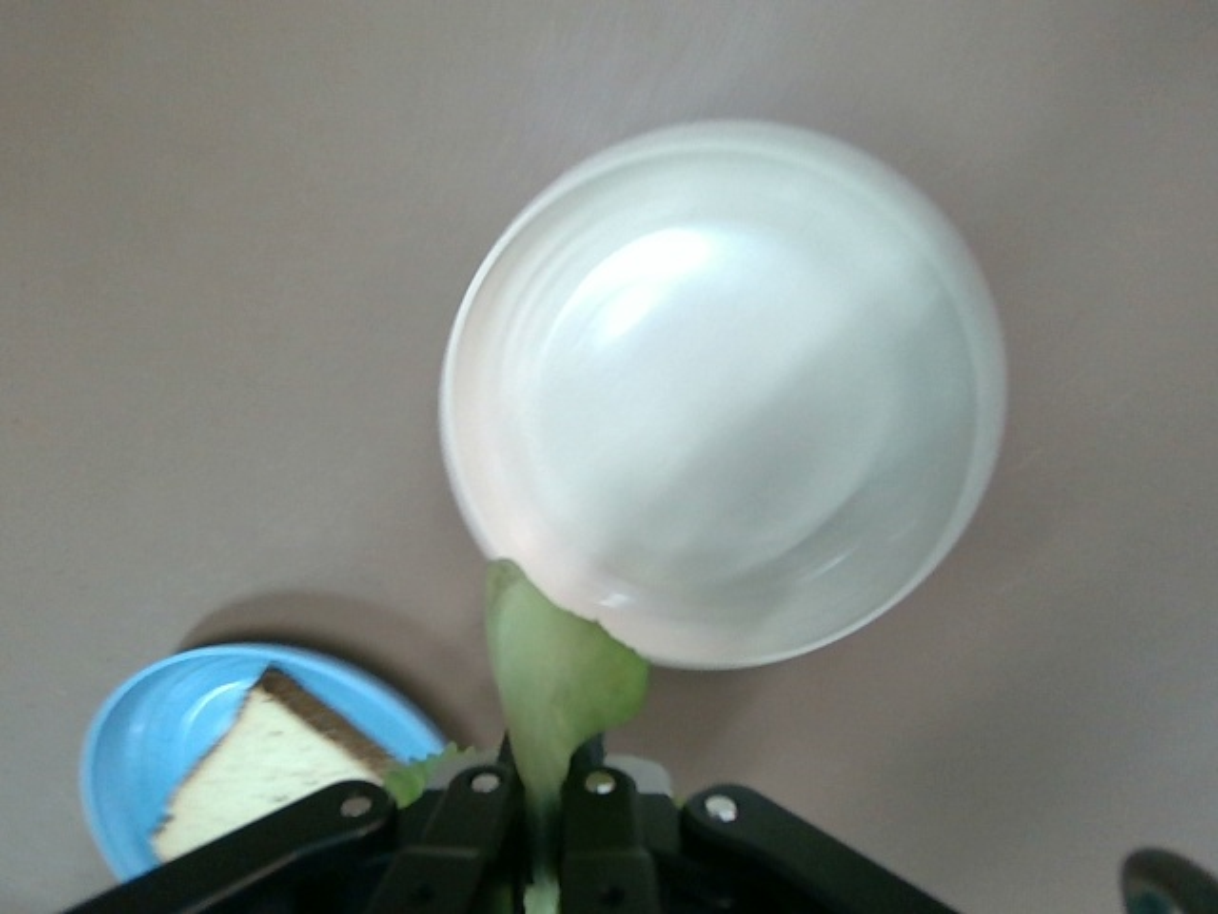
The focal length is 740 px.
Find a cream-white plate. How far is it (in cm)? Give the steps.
Position in the image: (726, 389)
Edges: (494, 247), (962, 531)
Span in pixels = √((962 - 494)² + (531 - 247)²) = 547 px
Actual span ≈ 19.9 cm
Distance from the camera = focal length · actual span / span in pixels = 740 · 19.9 / 547 = 26.9 cm
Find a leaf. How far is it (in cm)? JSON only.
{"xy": [554, 688], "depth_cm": 14.2}
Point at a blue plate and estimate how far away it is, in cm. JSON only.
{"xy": [141, 732], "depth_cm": 35.3}
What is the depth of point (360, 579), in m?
0.335
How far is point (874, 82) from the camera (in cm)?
25.3
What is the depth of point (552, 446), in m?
0.298
